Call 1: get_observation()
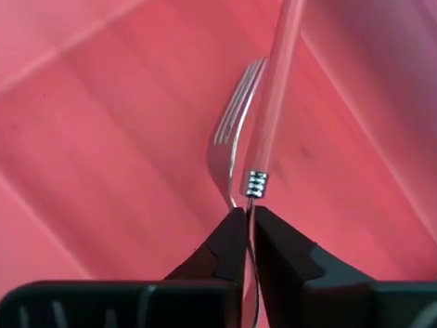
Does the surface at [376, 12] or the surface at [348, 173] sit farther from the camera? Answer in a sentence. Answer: Depth comparison of the surface at [376, 12] and the surface at [348, 173]: the farther is the surface at [348, 173].
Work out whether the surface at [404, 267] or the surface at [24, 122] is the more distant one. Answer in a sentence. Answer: Between the surface at [404, 267] and the surface at [24, 122], the object deeper in the scene is the surface at [404, 267].
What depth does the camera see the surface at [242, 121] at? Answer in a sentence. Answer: The z-distance from the camera to the surface at [242, 121] is 15.5 centimeters.
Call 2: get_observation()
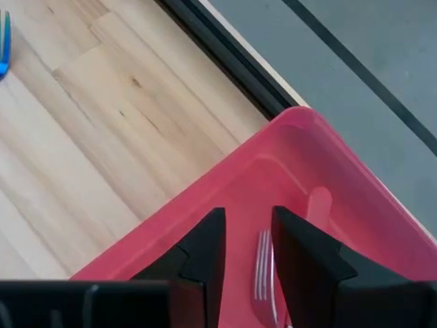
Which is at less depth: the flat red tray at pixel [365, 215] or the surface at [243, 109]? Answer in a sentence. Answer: From the camera's viewpoint, the closer of the flat red tray at pixel [365, 215] and the surface at [243, 109] is the flat red tray at pixel [365, 215].
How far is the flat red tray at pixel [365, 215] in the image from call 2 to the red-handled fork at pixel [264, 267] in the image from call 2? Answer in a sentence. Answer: distance from the flat red tray at pixel [365, 215] in the image from call 2 to the red-handled fork at pixel [264, 267] in the image from call 2 is roughly 8.1 centimeters
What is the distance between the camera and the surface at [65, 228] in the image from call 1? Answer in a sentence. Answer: The distance between the lens and the surface at [65, 228] in the image from call 1 is 14.5 centimeters.
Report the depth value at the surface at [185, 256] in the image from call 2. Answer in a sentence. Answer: The distance between the lens and the surface at [185, 256] in the image from call 2 is 6.7 centimeters.
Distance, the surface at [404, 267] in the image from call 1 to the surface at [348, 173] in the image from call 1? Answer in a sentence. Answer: Taking depth into account, the surface at [404, 267] in the image from call 1 and the surface at [348, 173] in the image from call 1 are 7.0 centimeters apart.
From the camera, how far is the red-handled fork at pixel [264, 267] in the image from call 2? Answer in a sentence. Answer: In camera coordinates, the red-handled fork at pixel [264, 267] in the image from call 2 has a depth of 22.1 centimeters.
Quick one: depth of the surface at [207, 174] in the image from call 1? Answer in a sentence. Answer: The z-distance from the camera to the surface at [207, 174] in the image from call 1 is 15.9 centimeters.
